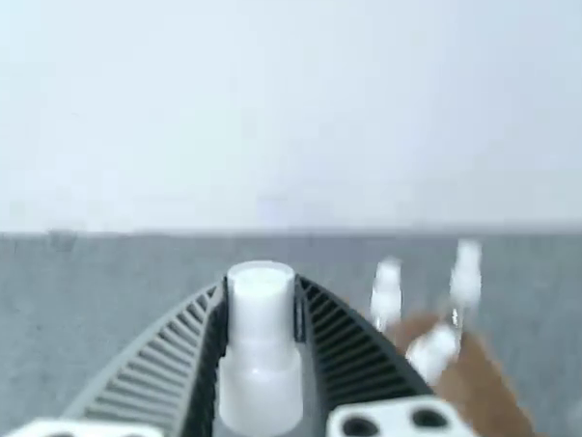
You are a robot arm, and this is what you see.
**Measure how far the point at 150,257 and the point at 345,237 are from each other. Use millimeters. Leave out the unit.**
255

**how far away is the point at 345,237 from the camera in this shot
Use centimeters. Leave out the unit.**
59.5

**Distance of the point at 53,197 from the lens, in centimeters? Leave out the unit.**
51.7

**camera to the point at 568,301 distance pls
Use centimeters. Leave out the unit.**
53.7

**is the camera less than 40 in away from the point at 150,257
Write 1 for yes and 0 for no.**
1

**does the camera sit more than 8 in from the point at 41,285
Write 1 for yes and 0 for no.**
1

